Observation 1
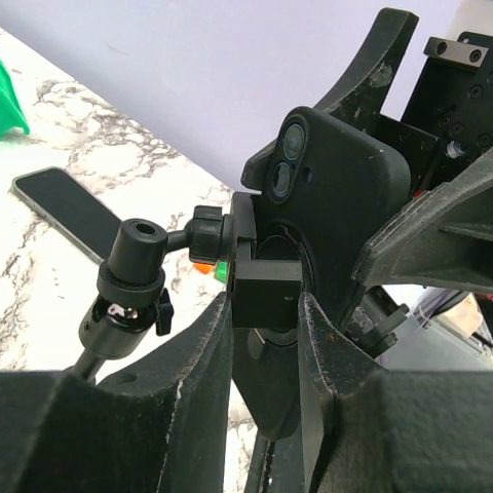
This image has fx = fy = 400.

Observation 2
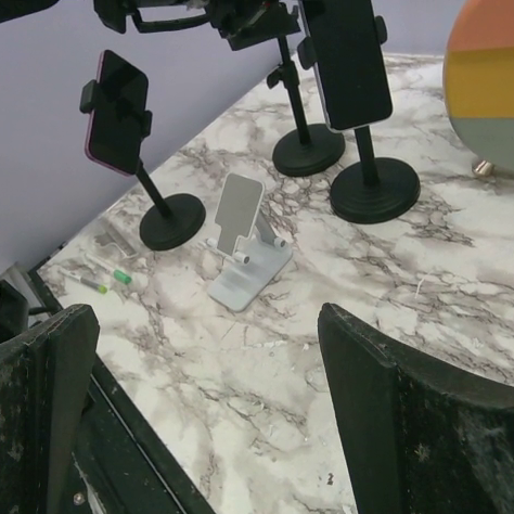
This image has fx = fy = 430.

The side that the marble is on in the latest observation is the right.
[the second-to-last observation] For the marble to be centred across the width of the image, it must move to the right.
